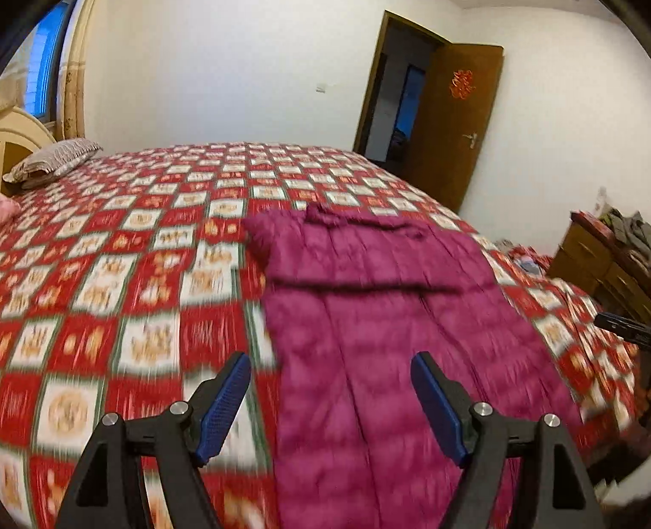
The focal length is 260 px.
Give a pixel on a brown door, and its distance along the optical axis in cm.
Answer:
(455, 119), 192.7 cm

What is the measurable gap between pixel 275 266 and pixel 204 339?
0.121m

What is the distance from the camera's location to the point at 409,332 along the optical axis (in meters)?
0.280

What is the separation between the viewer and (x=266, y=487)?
13.5 centimetres

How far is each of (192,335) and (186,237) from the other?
0.676 ft

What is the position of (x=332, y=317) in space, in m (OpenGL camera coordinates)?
(0.008, -0.055, -0.273)

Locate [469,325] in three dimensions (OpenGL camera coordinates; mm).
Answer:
(192, -78, -308)

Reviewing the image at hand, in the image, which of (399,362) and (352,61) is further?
(352,61)

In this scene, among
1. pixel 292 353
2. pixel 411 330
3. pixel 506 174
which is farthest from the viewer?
pixel 506 174

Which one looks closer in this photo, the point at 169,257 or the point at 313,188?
the point at 169,257

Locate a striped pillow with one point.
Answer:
(53, 162)

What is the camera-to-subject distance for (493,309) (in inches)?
13.61

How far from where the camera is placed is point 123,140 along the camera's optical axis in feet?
4.427

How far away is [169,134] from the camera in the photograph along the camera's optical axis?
5.018 ft

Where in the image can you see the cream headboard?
[11,140]

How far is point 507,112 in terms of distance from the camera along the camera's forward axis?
4.872 ft

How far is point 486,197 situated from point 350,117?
1362 millimetres

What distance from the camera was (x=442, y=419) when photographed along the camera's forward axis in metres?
0.072

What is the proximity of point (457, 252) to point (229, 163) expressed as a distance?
28.05 inches

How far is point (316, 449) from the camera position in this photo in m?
0.162

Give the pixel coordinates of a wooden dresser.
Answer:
(600,264)

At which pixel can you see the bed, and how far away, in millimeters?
(113,256), 310 millimeters
